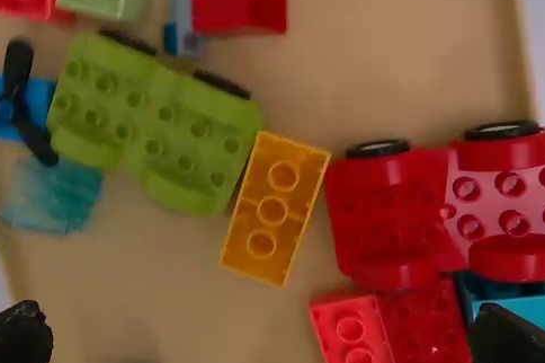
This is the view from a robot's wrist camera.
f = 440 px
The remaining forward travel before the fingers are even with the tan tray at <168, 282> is 0.114 m.
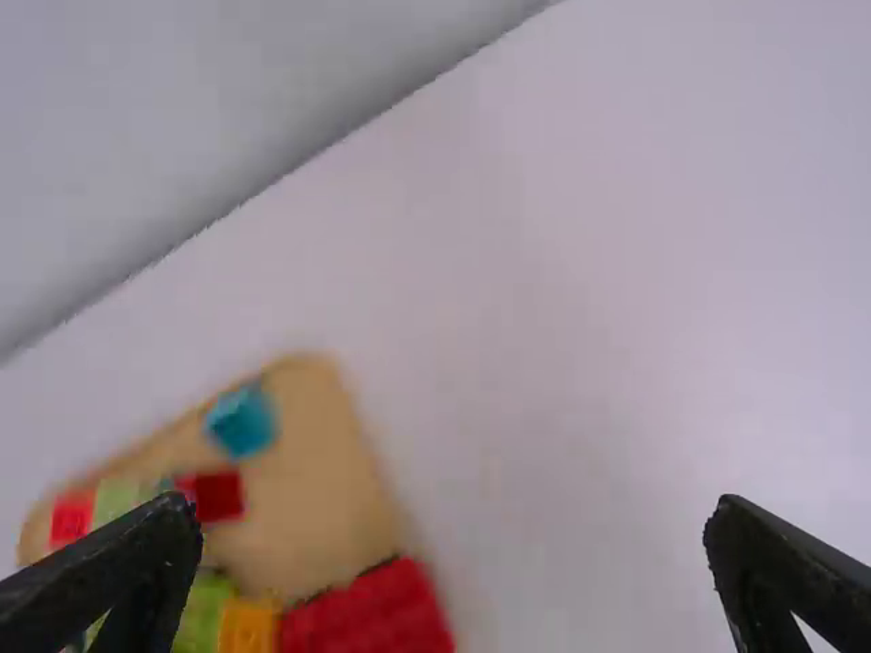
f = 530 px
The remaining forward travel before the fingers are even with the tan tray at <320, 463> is 0.187 m.
